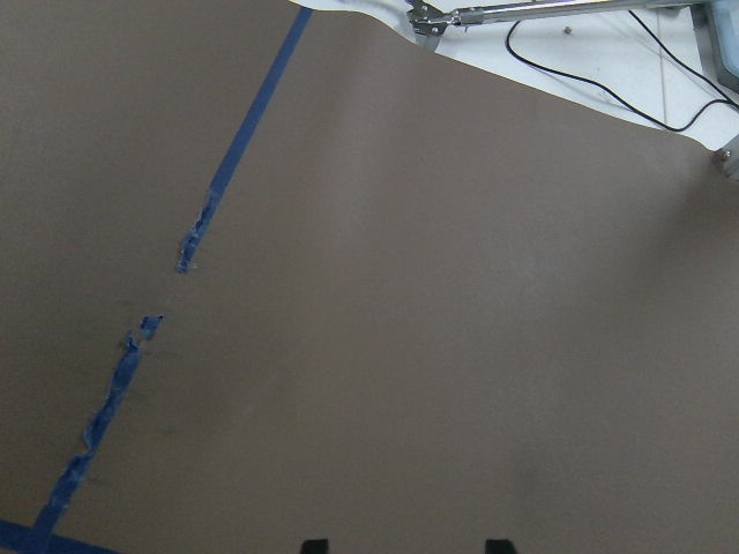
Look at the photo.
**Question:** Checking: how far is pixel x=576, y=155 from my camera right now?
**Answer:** Pixel x=576, y=155 lies at roughly 42 cm from the camera.

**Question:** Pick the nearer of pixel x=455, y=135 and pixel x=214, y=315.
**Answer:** From the camera's viewpoint, the closer of pixel x=455, y=135 and pixel x=214, y=315 is pixel x=214, y=315.

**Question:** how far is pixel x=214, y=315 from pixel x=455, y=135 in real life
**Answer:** The vector from pixel x=455, y=135 to pixel x=214, y=315 has a length of 22 cm.

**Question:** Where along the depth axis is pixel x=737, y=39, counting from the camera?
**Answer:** The distance between the lens and pixel x=737, y=39 is 71 cm.

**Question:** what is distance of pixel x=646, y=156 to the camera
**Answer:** By my estimate, pixel x=646, y=156 is 44 cm from the camera.

